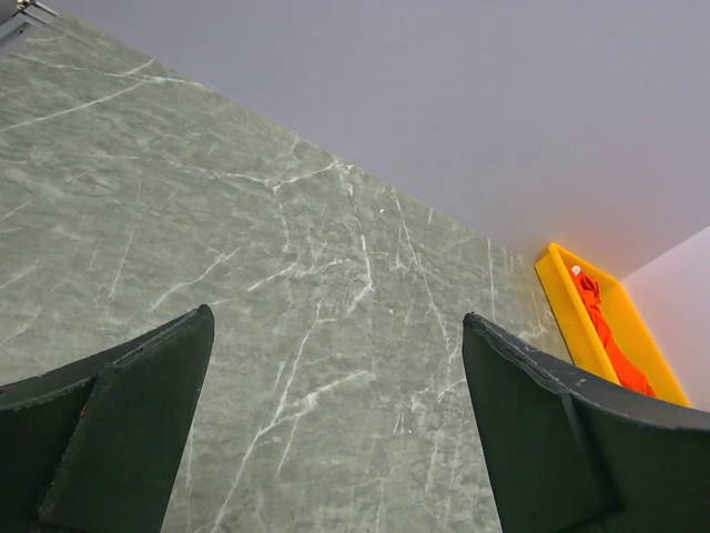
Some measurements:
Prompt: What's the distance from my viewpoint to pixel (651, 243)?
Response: That's 908 millimeters.

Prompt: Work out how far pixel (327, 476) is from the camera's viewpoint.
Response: 384 millimeters, roughly.

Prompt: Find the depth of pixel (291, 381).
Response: Around 422 millimeters.

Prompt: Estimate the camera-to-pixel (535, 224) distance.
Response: Approximately 860 millimeters.

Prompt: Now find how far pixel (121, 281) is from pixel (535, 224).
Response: I'd say 748 millimeters.

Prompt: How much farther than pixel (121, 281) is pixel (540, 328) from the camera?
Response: Depth difference is 390 millimeters.

